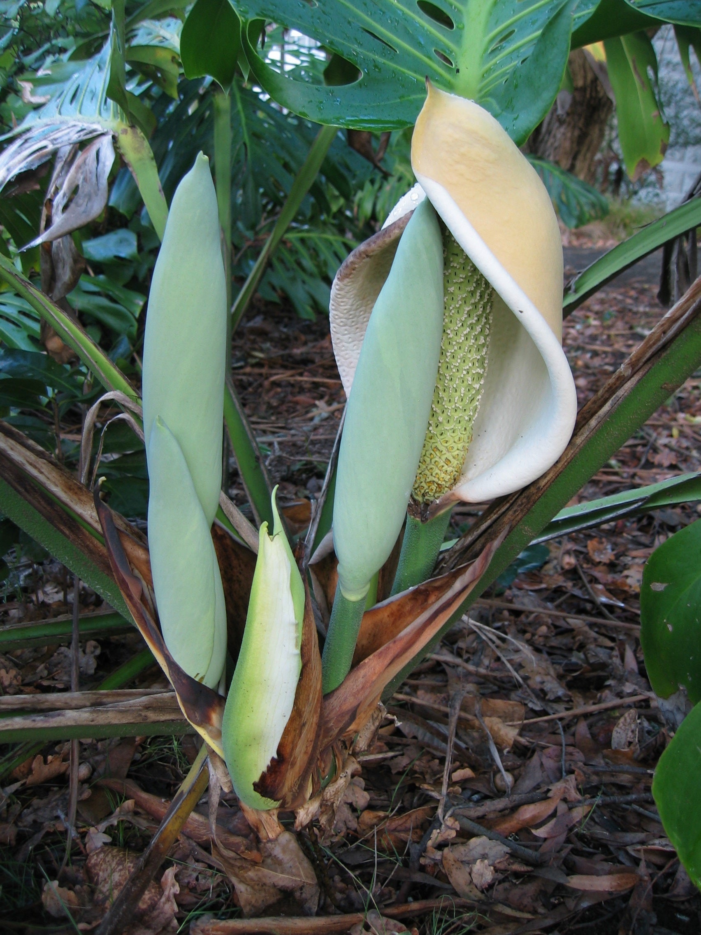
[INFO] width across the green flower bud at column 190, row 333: 1.7in
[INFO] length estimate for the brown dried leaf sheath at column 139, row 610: 7.5in
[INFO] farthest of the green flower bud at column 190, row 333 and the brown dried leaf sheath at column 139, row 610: The brown dried leaf sheath
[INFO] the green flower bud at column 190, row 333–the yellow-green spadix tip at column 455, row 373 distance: 6.4in
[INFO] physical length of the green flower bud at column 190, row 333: 8.1in
